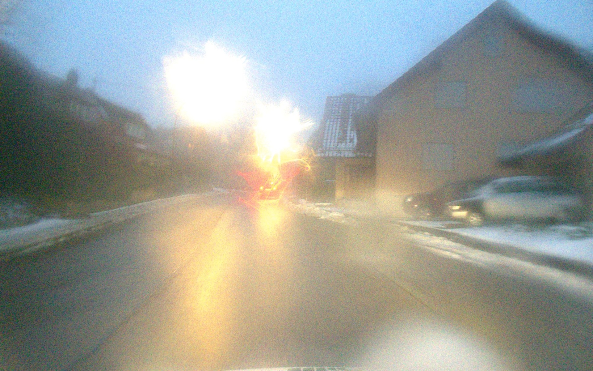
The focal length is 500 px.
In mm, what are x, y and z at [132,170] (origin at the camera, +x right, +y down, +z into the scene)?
(-8847, -618, 26062)

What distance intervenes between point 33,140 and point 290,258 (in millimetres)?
10007

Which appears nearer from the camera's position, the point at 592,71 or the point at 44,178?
the point at 44,178

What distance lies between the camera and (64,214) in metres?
17.5

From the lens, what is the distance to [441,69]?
75.9 feet

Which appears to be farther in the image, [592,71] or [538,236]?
[592,71]

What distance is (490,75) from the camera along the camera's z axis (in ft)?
75.1

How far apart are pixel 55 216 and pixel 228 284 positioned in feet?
40.1

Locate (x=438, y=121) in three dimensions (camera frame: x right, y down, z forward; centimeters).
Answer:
(632, -270, 2307)

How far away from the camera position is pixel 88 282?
7.77 meters

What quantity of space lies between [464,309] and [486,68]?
1898cm

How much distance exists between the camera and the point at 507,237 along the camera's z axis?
44.7 feet

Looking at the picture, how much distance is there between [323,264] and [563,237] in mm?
7176

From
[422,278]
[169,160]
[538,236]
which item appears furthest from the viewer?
[169,160]

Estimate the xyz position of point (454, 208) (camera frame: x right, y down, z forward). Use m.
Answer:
(5.38, 0.86, 17.54)

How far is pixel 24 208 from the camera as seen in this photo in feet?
52.4

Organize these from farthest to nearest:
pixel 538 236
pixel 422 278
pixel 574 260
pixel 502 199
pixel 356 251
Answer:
pixel 502 199
pixel 538 236
pixel 356 251
pixel 574 260
pixel 422 278

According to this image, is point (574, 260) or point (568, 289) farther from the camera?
point (574, 260)

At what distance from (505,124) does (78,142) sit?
17.9 meters

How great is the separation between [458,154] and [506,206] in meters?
6.00

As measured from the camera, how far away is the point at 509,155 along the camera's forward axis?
22575mm

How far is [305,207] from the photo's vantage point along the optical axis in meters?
27.2

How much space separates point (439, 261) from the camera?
10567mm
